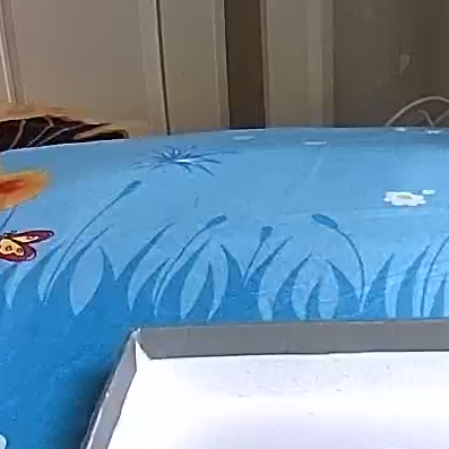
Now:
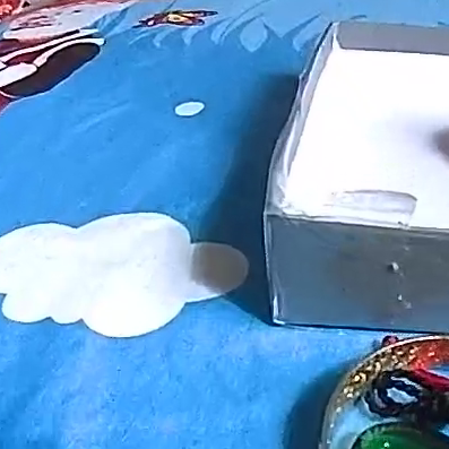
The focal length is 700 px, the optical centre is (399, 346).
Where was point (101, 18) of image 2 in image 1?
out of view
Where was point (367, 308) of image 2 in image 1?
out of view
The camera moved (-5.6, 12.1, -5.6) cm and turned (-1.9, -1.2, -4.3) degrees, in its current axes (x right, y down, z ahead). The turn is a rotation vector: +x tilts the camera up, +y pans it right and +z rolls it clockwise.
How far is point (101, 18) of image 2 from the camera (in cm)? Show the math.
Match in image 1: out of view, so can't triangulate
Depth ≈ 36.8 cm
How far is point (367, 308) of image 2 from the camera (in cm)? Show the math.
Match in image 1: out of view, so can't triangulate
Depth ≈ 17.4 cm
